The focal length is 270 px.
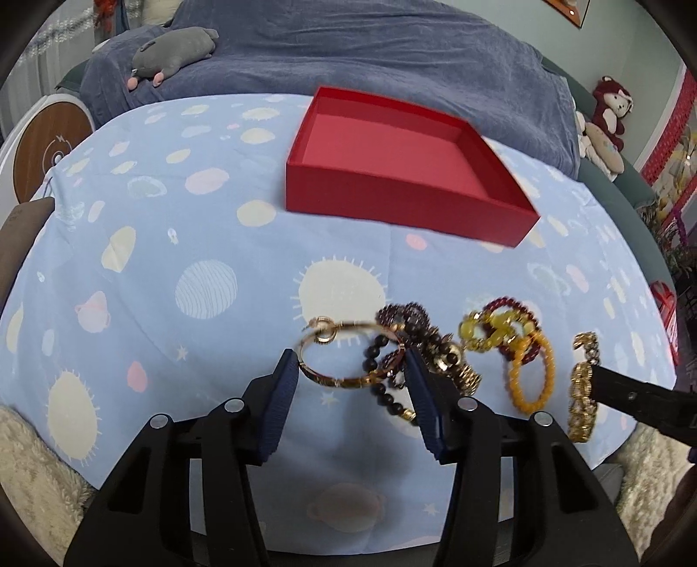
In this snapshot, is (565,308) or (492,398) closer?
(492,398)

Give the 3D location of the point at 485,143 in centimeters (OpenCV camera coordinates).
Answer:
(18.8, -19.3, 30.0)

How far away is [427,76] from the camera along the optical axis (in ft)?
2.83

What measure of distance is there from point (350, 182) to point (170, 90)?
96.3 centimetres

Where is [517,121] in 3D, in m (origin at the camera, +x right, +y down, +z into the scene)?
(0.720, -0.696, 0.825)

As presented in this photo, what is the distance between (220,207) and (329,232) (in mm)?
100

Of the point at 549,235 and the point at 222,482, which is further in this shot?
the point at 549,235

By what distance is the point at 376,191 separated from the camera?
19.8 centimetres

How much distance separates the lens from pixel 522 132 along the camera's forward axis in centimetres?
79.6

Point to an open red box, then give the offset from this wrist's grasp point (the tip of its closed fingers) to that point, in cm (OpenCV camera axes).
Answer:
(392, 205), offset (3.6, -9.8, 8.0)

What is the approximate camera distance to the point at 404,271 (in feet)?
0.66

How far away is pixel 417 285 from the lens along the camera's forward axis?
0.20 m

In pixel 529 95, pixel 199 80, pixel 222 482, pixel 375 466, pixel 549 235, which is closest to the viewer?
pixel 222 482

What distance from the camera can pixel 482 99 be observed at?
0.85 m

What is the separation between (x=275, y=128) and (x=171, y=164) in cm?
14.4

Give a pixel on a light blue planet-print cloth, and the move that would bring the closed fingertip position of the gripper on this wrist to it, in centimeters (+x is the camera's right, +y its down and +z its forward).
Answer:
[174,244], offset (-13.7, -6.5, 4.8)

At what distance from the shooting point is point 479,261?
22.5cm

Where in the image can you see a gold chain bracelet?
[582, 393]

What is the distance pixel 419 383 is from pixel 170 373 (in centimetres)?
13.8

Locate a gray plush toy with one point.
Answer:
(174,50)

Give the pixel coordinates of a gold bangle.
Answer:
[344,380]

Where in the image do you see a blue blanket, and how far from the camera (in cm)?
[349,52], 83.0 cm

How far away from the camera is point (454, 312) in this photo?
0.19 metres
